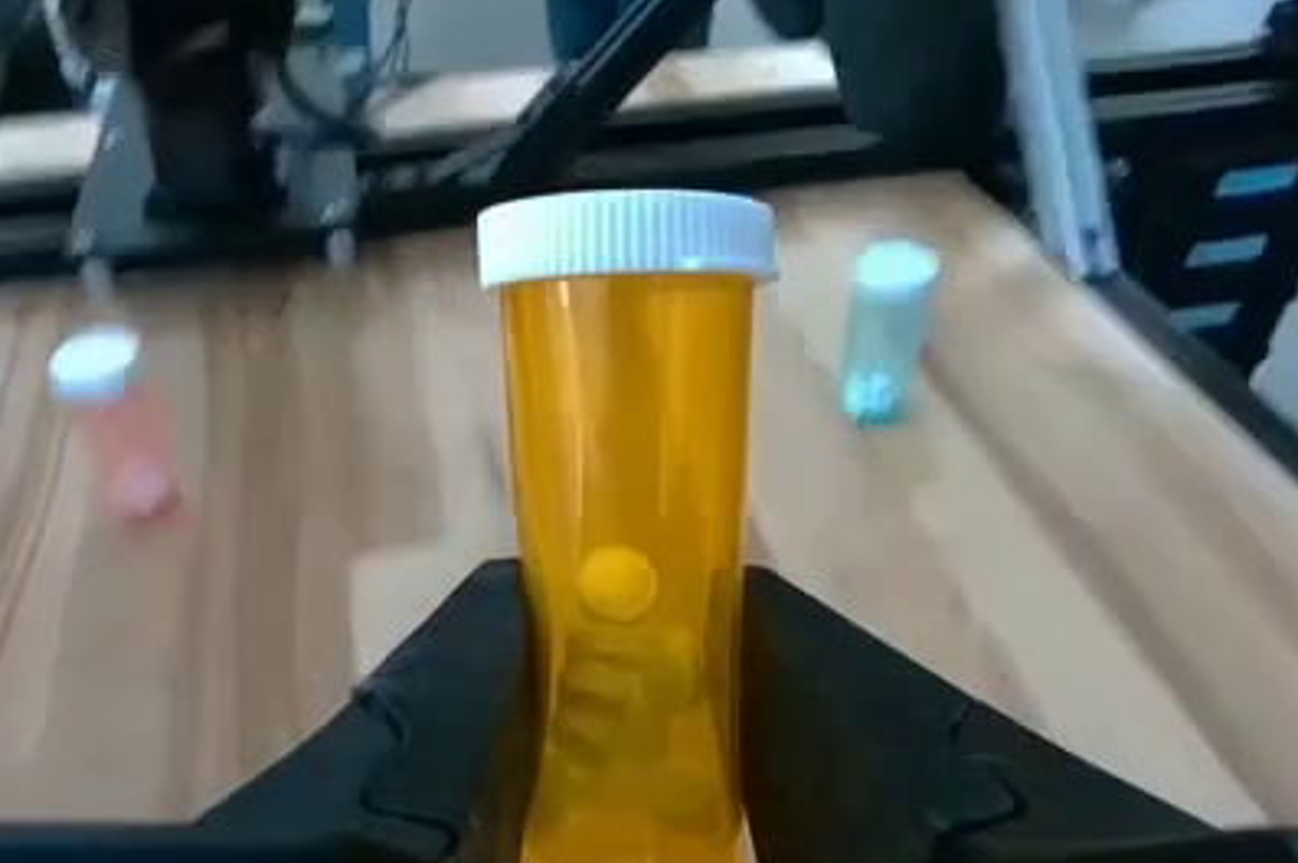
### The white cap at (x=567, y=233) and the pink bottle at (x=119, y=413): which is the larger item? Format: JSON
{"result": "pink bottle"}

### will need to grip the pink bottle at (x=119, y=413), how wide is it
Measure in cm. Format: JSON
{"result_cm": 2.5}

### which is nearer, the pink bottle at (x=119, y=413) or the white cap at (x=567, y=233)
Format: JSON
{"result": "white cap"}

